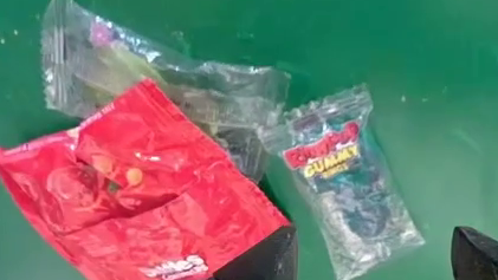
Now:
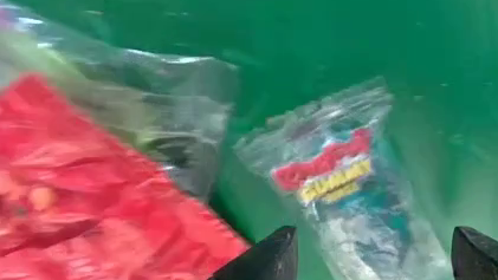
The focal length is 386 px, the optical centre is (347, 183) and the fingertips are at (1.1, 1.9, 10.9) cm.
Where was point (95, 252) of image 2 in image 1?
[166, 222]
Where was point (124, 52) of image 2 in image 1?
[203, 64]
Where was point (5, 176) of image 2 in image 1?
[109, 159]
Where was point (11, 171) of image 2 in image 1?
[114, 155]
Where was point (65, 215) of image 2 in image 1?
[151, 190]
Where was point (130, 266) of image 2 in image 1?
[192, 235]
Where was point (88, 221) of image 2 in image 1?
[167, 195]
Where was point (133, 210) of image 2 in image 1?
[201, 187]
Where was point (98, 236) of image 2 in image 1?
[172, 209]
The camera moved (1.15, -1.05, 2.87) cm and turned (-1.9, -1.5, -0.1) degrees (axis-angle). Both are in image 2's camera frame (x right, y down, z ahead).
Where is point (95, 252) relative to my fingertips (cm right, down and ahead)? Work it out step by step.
Match in image 1: (166, 222)
Lens distortion: small
Without the rotation = (166, 222) rotated by (1.9, 1.5, 0.1) degrees = (179, 208)
Shift in x = 179 - 95 = 84 px
Pixels from centre = 179 - 347 = -168 px
Depth = (focal length * move right - pixels from centre * move ahead) / shift = (386 * 1.15 - (-168) * 2.87) / 84 = (443.9 - (-482.16)) / 84 = 926.06 / 84 = 11.0 cm
Right of the camera = (x - centre x) * depth / focal length = (95 - 347) * 11.0 / 386 = -7.2 cm
Down from the camera = (y - centre y) * depth / focal length = (252 - 183) * 11.0 / 386 = 2.0 cm
From the fingertips = (right, down, depth) - fingertips = (-7.2, 2.0, 11.0) - (1.1, 1.9, 10.9) = (-8.3, 0.1, 0.1) cm
Would the fingertips close on that exact spot? no
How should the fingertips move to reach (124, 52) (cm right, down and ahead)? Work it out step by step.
Match in image 1: (203, 64)
Lens distortion: small
Without the rotation = (203, 64) rotated by (1.9, 1.5, 0.1) degrees = (213, 51)
Shift in x = 213 - 124 = 89 px
Pixels from centre = 213 - 347 = -134 px
Depth = (focal length * move right - pixels from centre * move ahead) / shift = (386 * 1.15 - (-134) * 2.87) / 89 = (443.9 - (-384.58)) / 89 = 828.48 / 89 = 9.3 cm
Right of the camera = (x - centre x) * depth / focal length = (124 - 347) * 9.3 / 386 = -5.4 cm
Down from the camera = (y - centre y) * depth / focal length = (52 - 183) * 9.3 / 386 = -3.2 cm
From the fingertips = (right, down, depth) - fingertips = (-5.4, -3.2, 9.3) - (1.1, 1.9, 10.9) = (-6.5, -5.1, -1.6) cm
Would the fingertips close on that exact spot? no
